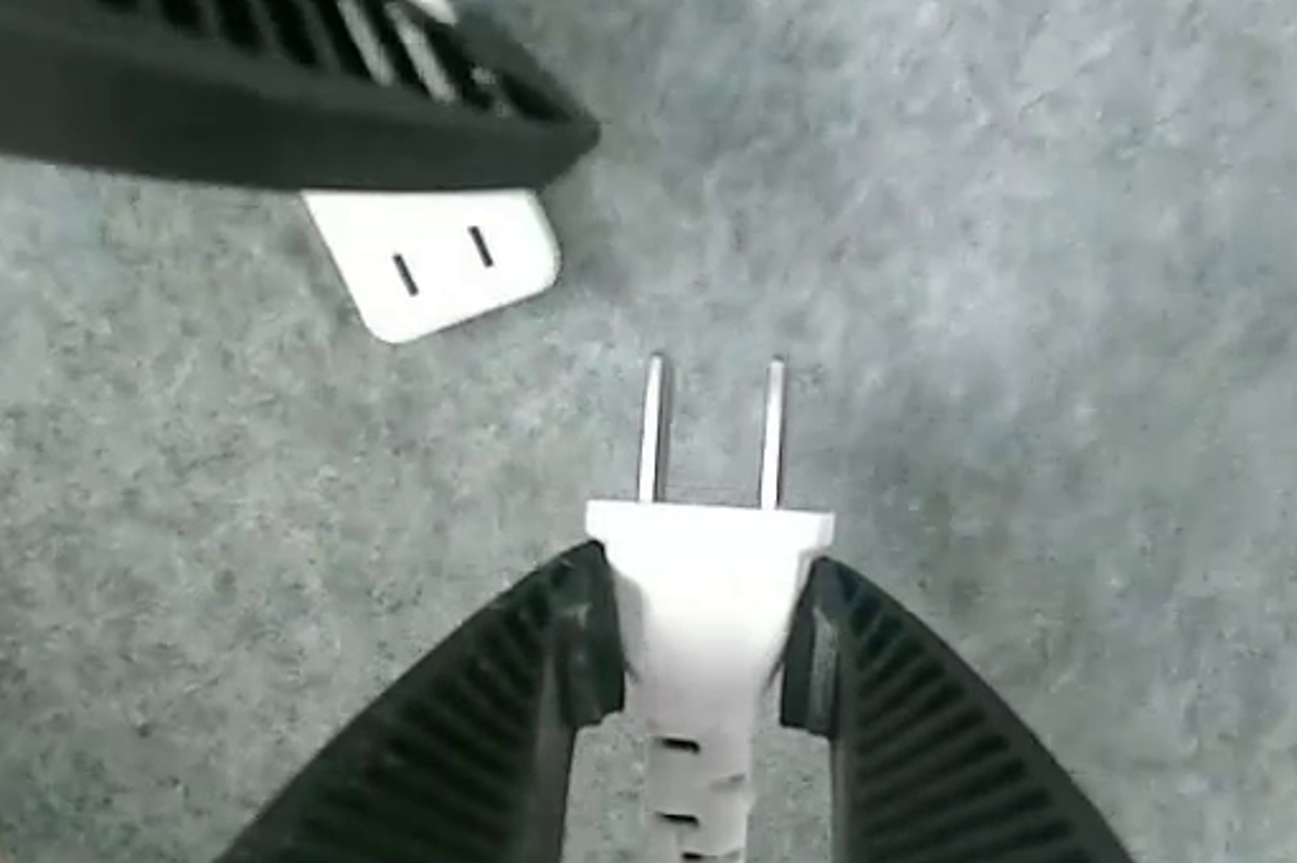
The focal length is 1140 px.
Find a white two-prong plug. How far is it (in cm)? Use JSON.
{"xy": [704, 552], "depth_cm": 11.5}
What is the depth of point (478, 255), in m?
0.172
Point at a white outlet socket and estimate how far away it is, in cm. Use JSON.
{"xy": [435, 262], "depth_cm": 17.1}
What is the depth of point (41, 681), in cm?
20.0
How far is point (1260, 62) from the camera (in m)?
0.208
